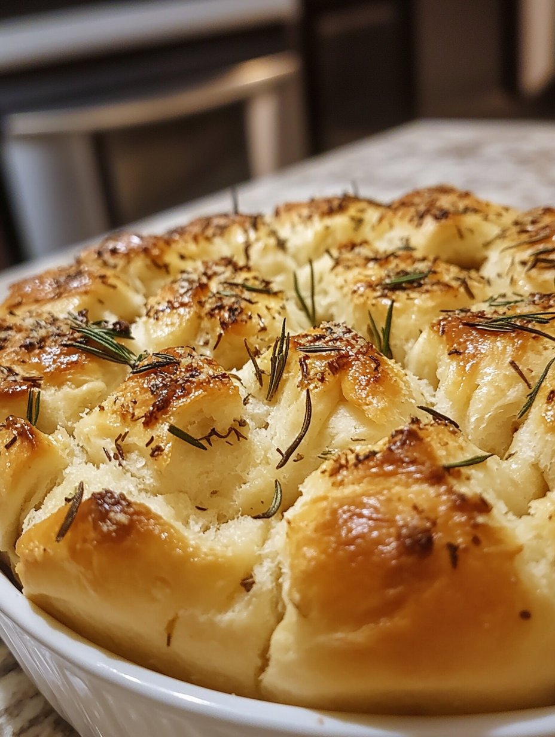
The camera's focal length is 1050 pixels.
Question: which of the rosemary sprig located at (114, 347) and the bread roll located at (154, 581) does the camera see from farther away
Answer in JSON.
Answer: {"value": "rosemary sprig"}

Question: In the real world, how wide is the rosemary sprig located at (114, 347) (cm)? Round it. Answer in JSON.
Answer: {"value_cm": 1}

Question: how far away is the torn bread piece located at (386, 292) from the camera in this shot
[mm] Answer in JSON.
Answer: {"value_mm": 299}

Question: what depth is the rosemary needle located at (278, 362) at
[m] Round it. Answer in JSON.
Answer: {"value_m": 0.27}

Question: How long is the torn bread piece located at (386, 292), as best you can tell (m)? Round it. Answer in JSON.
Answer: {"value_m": 0.05}

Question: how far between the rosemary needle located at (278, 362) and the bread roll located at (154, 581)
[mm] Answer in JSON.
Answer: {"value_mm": 66}

